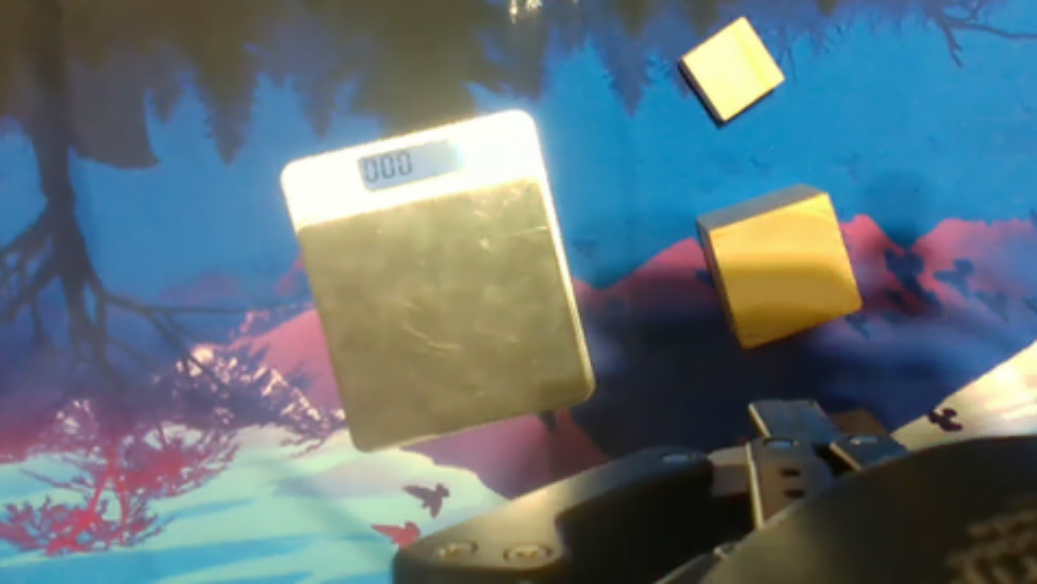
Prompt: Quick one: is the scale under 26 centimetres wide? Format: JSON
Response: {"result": true}

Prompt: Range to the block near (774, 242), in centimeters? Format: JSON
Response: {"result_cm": 37.6}

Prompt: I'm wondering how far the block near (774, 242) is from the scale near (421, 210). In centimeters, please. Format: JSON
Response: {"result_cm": 14.5}

